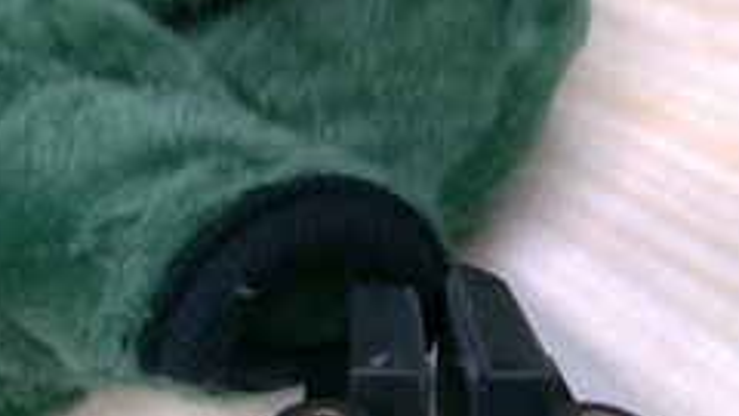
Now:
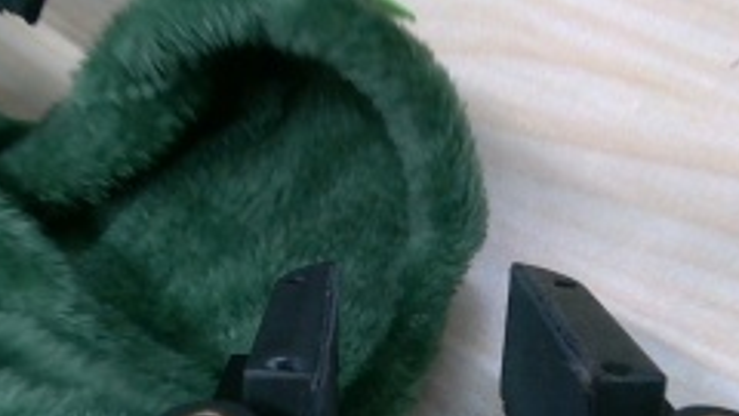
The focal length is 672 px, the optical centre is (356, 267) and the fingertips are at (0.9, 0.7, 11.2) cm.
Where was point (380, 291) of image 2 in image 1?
[474, 99]
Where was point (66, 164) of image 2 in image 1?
out of view
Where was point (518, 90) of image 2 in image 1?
out of view
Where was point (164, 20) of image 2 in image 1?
out of view
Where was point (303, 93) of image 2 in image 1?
out of view
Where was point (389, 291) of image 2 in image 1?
[484, 99]
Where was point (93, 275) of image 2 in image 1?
[207, 61]
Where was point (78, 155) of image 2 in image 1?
out of view
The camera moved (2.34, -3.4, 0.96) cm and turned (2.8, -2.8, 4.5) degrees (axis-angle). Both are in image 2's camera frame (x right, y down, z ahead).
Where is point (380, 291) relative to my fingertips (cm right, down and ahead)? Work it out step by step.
In image 1: (474, 99)
Lens distortion: small
Without the rotation = (474, 99) rotated by (-2.8, 2.8, -4.5) degrees = (494, 122)
Shift in y = 122 - 291 = -169 px
Pixels from centre = 122 - 267 = -145 px
Depth = (focal length · move down - pixels from centre · move ahead) / shift = (672 · (-3.4) - (-145) · 0.96) / (-169) = (-2284.8 - (-139.2)) / (-169) = -2145.6 / (-169) = 12.7 cm
Right of the camera = (x - centre x) · depth / focal length = (380 - 356) · 12.7 / 672 = 0.5 cm
Down from the camera = (y - centre y) · depth / focal length = (291 - 267) · 12.7 / 672 = 0.5 cm
From the fingertips = (right, down, depth) - fingertips = (0.5, 0.5, 12.7) - (0.9, 0.7, 11.2) = (-0.4, -0.2, 1.5) cm
Between the fingers? maybe
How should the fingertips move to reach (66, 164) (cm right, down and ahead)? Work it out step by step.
In image 1: out of view, so can't triangulate
Depth ≈ 13.8 cm
Right of the camera = (x - centre x) · depth / focal length = (66 - 356) · 13.8 / 672 = -6.0 cm
Down from the camera = (y - centre y) · depth / focal length = (164 - 267) · 13.8 / 672 = -2.1 cm
From the fingertips = (right, down, depth) - fingertips = (-6.0, -2.1, 13.8) - (0.9, 0.7, 11.2) = (-6.9, -2.8, 2.6) cm
Between the fingers? no
